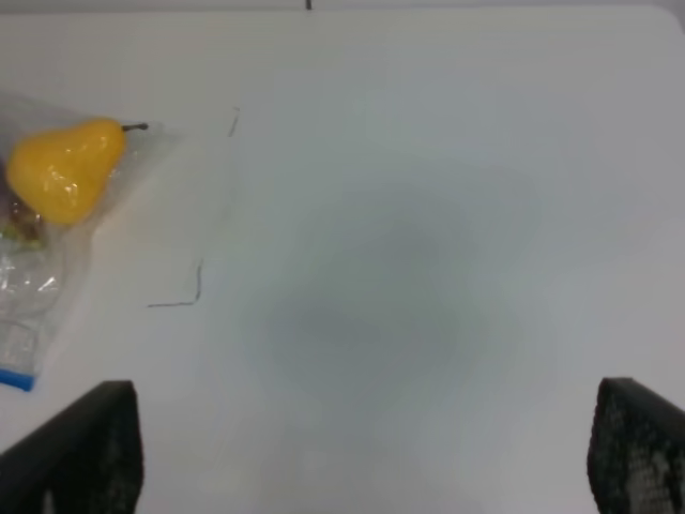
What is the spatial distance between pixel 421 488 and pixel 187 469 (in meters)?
0.139

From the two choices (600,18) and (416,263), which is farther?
(600,18)

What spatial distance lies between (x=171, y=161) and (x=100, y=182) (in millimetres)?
70

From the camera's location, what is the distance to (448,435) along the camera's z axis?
15.40 inches

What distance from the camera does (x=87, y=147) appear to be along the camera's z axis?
1.644 ft

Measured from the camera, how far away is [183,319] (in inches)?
18.21

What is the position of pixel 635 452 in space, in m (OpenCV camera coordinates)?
(0.050, 0.032, 0.110)

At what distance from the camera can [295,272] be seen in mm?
481

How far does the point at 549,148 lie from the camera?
0.543 metres

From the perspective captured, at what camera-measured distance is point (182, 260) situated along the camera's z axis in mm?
497

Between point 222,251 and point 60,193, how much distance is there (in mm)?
129

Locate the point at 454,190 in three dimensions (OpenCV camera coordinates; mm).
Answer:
(92, -57, 521)

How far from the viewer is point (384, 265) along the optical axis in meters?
0.478

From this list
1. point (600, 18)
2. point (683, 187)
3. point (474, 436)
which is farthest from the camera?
point (600, 18)

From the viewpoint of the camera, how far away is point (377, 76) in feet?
2.046

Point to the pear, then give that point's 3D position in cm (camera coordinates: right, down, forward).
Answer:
(65, 165), at (-20.8, -7.3, 49.4)

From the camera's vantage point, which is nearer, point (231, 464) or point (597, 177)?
point (231, 464)

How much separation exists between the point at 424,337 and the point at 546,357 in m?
0.079

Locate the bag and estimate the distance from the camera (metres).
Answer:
(27, 290), 0.486 metres
